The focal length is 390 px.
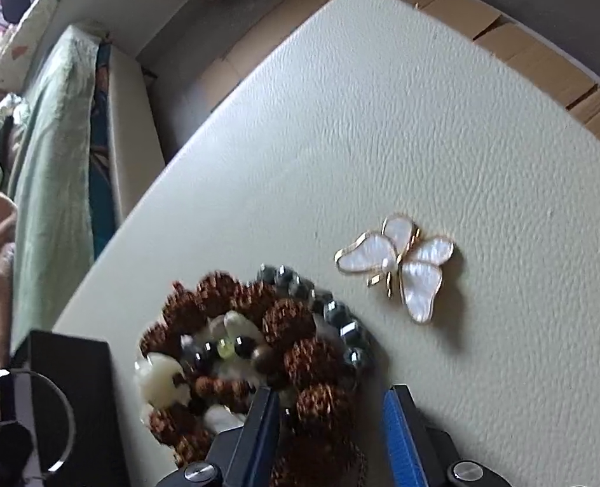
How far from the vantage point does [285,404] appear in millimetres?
122

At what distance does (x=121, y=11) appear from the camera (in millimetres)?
1248

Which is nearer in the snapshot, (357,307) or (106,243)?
(357,307)

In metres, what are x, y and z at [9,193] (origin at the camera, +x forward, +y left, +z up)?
(0.634, 0.589, 0.125)

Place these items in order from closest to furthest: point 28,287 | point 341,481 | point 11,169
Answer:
1. point 341,481
2. point 28,287
3. point 11,169

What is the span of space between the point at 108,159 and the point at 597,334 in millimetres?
867

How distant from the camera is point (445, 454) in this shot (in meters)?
0.078

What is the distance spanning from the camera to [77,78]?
2.818 feet

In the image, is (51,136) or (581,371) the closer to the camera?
(581,371)

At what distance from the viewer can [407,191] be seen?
0.137m

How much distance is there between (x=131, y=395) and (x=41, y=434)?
0.206 ft

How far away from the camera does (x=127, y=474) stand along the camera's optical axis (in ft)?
0.629

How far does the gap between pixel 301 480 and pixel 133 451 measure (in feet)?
0.460

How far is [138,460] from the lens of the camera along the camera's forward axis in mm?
189

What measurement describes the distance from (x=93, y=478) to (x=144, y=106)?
112.8cm

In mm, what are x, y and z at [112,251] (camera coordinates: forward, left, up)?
(264, 137, -2)

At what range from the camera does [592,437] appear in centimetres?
7.6

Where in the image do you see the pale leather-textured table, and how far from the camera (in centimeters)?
(574,369), 8.7 centimeters
